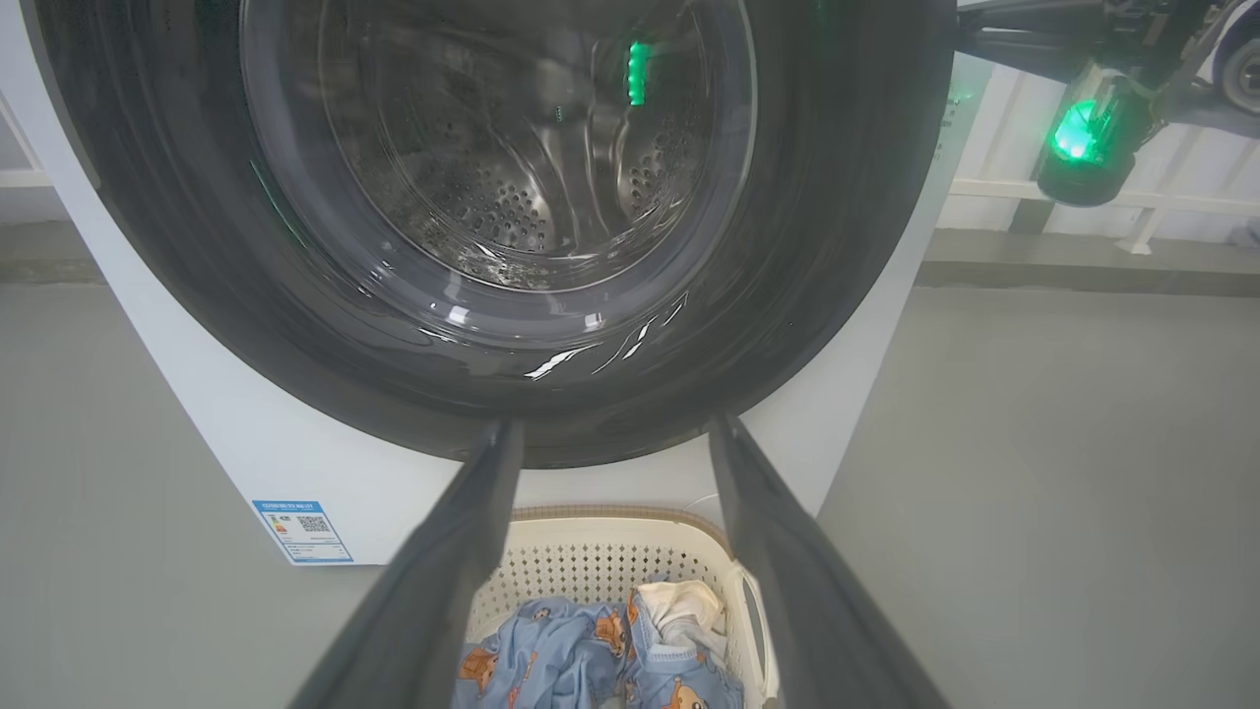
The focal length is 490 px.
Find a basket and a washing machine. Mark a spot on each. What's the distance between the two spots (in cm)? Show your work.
Basket: pixel (584, 552), depth ≈ 47.2 cm
Washing machine: pixel (453, 215), depth ≈ 35.6 cm
Offset across the image ≈ 31.0 cm
Depth offset = 47.2 − 35.6 = 11.6 cm
Straight-line distance = √(offset across the image² + depth offset²) = √(31.0² + 11.6²) = 33.1 cm
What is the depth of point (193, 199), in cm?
27.1
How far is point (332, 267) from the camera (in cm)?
32.2
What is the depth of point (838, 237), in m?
0.283
